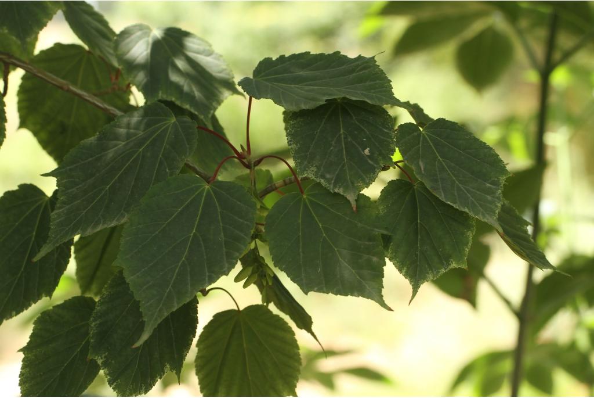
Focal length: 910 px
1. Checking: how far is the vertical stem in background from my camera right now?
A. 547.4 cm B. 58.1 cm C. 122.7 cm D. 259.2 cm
C
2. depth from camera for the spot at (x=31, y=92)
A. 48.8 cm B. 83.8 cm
B
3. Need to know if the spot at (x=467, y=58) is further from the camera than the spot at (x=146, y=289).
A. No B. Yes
B
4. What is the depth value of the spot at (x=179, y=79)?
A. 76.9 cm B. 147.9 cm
A
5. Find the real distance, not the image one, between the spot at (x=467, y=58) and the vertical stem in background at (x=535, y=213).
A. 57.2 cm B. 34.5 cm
B
